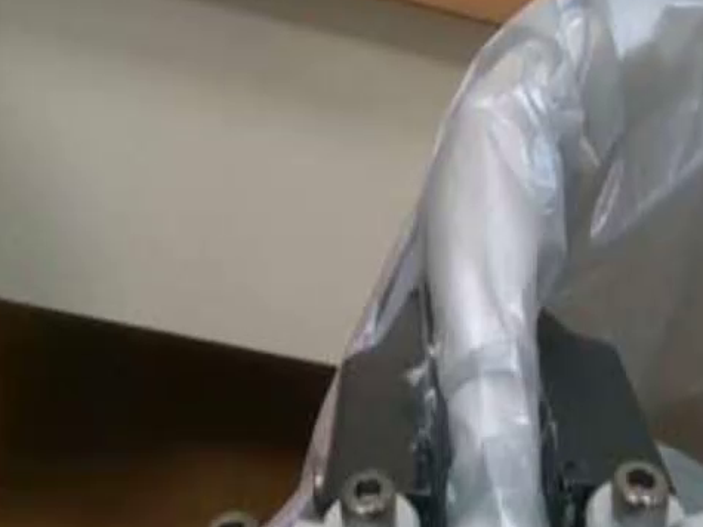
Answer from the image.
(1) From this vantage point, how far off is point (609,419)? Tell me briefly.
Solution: The image puts point (609,419) at a depth of 4.3 inches.
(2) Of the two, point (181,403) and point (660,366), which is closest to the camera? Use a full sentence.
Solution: Measured from the camera, the closer of point (181,403) and point (660,366) is point (660,366).
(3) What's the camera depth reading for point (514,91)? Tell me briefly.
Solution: Judging by eye, point (514,91) is 5.6 inches from the camera.
